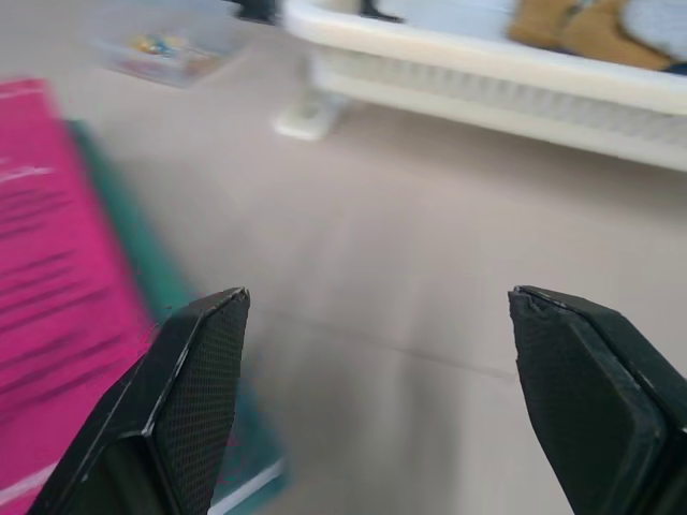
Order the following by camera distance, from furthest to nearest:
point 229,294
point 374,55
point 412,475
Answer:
point 374,55
point 412,475
point 229,294

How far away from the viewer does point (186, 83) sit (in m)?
0.361

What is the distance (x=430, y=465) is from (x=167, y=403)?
0.121 metres

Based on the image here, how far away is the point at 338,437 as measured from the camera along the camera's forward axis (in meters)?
0.157

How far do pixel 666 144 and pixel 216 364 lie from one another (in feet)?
0.884

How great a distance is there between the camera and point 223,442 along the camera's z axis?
0.080m

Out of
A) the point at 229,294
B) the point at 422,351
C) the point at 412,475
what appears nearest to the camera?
the point at 229,294

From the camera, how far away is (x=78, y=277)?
0.456ft

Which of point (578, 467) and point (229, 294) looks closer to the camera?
point (578, 467)

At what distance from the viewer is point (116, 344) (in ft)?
0.399

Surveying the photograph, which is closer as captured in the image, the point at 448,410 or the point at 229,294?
the point at 229,294

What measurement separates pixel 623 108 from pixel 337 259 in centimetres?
16.8

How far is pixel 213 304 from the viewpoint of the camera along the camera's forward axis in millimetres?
85

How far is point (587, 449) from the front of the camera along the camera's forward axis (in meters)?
0.067

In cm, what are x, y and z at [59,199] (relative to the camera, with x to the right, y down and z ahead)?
(-11.2, -2.4, 16.7)

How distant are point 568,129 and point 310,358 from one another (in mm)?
194

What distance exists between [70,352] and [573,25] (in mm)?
334

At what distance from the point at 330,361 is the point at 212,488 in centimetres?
10.9

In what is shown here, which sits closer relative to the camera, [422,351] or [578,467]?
[578,467]

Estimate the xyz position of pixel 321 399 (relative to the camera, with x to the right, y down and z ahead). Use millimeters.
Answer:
(-7, 56, 167)

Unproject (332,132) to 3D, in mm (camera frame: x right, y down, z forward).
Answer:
(-5, -96, 321)

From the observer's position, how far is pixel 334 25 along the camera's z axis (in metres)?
0.219

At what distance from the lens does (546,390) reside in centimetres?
8.0
